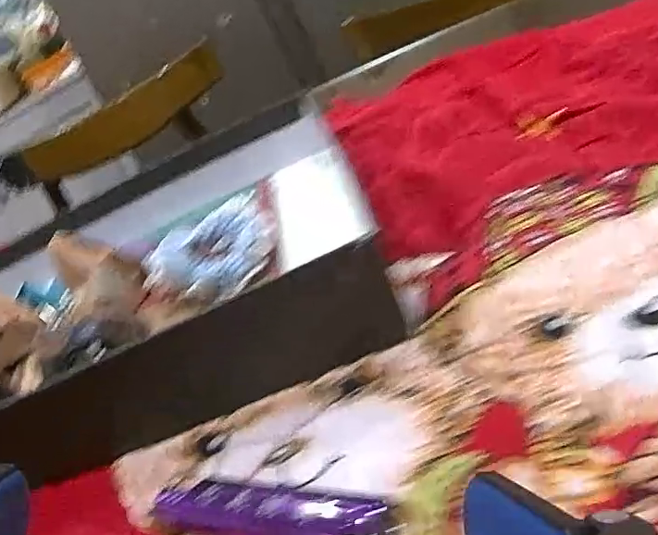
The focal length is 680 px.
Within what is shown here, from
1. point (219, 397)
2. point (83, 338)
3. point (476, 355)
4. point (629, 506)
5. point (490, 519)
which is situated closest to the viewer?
point (490, 519)

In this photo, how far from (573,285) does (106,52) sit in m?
1.35

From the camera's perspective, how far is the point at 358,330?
242mm

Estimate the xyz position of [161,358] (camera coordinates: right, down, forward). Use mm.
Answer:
(-58, 32, 235)

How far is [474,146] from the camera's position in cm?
33.9

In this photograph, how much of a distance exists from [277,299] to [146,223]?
0.732 feet

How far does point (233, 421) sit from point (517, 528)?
0.16 meters

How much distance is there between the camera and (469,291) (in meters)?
0.25

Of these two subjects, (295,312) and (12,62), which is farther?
(12,62)

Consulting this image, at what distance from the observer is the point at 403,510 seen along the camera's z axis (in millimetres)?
182

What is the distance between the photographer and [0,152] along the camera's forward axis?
173.6cm

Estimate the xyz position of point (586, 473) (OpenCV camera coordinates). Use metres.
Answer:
(0.068, 0.052, 0.166)

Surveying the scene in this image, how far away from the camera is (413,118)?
407mm

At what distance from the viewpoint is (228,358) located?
0.24 m

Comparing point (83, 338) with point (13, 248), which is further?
point (13, 248)

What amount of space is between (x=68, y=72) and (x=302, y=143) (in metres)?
1.59

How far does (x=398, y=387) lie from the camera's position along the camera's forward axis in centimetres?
22.8

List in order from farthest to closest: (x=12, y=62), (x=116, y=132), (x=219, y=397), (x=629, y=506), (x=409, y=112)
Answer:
1. (x=12, y=62)
2. (x=116, y=132)
3. (x=409, y=112)
4. (x=219, y=397)
5. (x=629, y=506)

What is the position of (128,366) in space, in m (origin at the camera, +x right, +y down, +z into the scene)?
(-0.070, 0.035, 0.235)

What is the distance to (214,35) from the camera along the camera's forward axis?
1397 mm

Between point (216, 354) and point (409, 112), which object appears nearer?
point (216, 354)

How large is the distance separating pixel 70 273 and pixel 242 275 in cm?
9.4

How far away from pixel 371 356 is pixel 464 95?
0.719 ft
